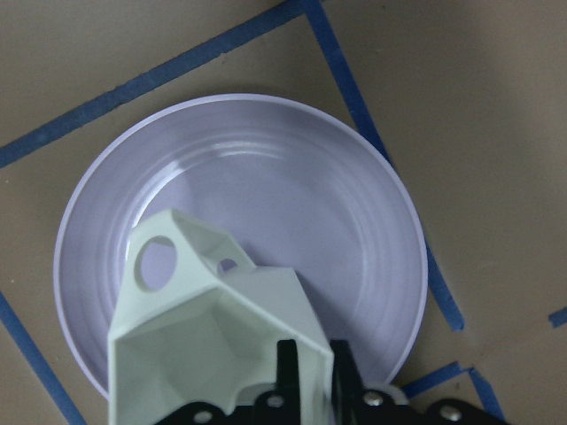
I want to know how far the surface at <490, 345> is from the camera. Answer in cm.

Approx. 26.1 centimeters

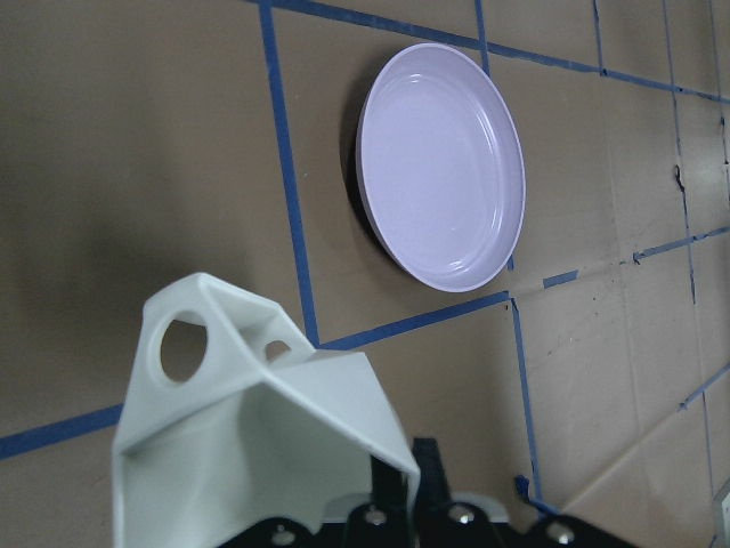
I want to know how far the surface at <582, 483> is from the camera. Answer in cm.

Approx. 59.1 centimeters

